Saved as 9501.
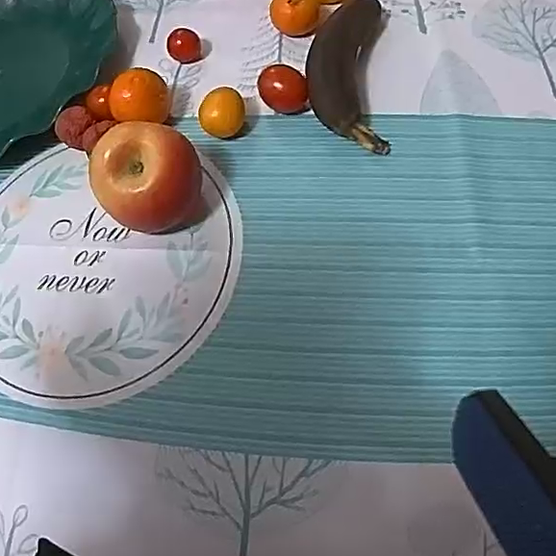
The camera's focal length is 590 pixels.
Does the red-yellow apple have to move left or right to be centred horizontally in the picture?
right

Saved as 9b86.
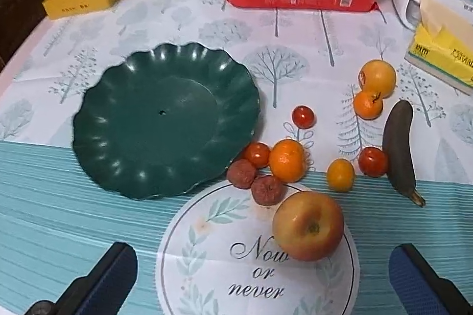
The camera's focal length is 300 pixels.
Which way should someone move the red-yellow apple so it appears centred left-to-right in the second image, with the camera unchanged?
left

